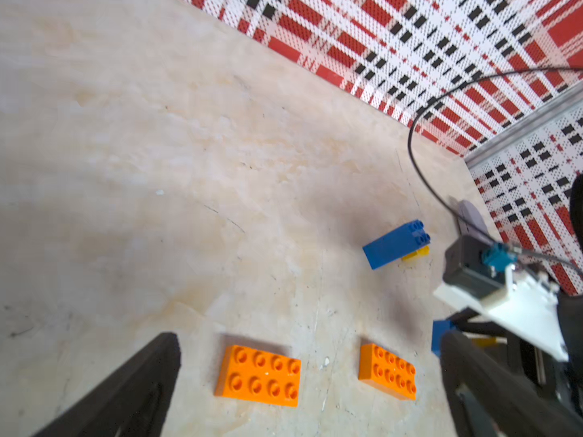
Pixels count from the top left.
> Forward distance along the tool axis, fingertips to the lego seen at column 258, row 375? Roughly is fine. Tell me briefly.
Approx. 0.07 m.
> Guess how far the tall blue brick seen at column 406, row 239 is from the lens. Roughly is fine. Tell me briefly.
Roughly 0.33 m from the viewpoint.
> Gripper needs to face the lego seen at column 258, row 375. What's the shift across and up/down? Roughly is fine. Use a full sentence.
The move is 0.04 m to the left and 0.13 m down.
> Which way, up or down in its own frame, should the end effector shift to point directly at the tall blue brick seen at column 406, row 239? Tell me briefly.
The gripper should go down.
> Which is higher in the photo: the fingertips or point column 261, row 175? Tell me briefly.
In the photo, point column 261, row 175 appears higher than the fingertips.
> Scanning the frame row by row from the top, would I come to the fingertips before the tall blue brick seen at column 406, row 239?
No.
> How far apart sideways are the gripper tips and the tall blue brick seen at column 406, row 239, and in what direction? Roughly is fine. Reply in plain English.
For the tall blue brick seen at column 406, row 239: 0.12 m to the right.
